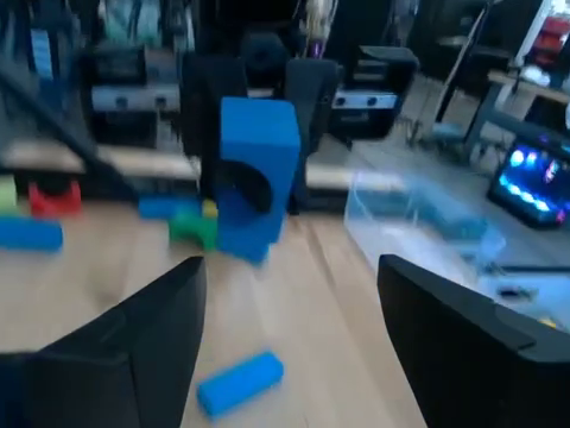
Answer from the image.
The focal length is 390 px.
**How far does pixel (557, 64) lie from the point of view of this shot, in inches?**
125.2

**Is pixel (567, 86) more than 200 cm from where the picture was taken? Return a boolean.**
true

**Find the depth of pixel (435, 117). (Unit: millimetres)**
4137

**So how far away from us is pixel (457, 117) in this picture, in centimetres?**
399.7

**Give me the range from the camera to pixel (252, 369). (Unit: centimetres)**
33.4

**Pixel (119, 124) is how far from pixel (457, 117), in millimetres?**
4294

